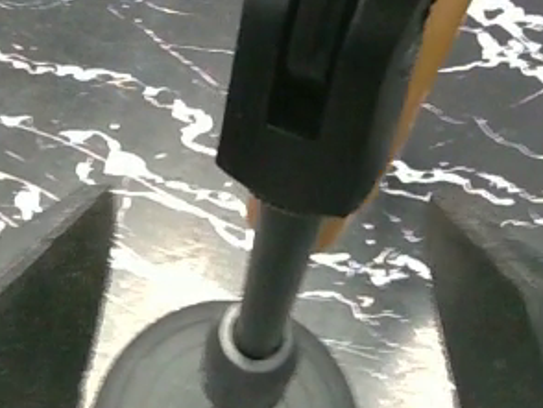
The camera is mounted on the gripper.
Tell me by how much point <17, 198> is farther from the camera than point <342, 80>.
1: 798 mm
2: 372 mm
3: 254 mm
4: 545 mm
Answer: 3: 254 mm
Tell me by how much point <165, 359> is farther from the camera than point <250, 396>.
1: 83 mm
2: 306 mm
3: 128 mm
4: 198 mm
Answer: 3: 128 mm
Tell me by how much point <146, 202> is farther from the camera than point <525, 333>.
1: 177 mm
2: 82 mm
3: 260 mm
4: 120 mm
Answer: 3: 260 mm
How far is point <290, 87> from me, looking through this camera?
1: 94 mm
2: 63 mm
Answer: 1: 94 mm
How far is point <290, 87> away from point <250, 396>?
1: 115 mm
2: 259 mm
3: 389 mm
4: 173 mm
Answer: 1: 115 mm
Taking depth into account, what's the distance between point <17, 198> and point <146, 202>?
1: 61 mm
2: 29 mm
3: 125 mm
4: 258 mm
Answer: 1: 61 mm
